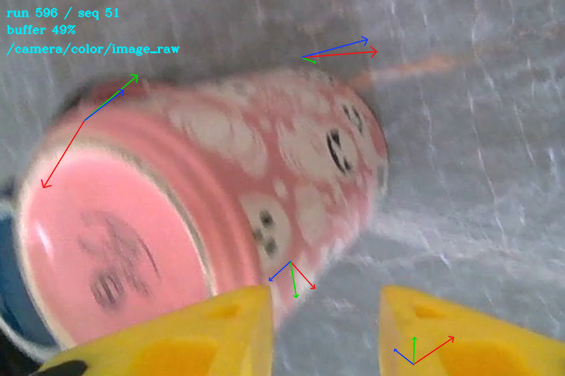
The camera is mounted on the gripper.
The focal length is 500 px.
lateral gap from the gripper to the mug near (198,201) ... Left by 3.1 cm
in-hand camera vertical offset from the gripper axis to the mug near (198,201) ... Up by 0.3 cm
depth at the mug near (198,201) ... 11.9 cm
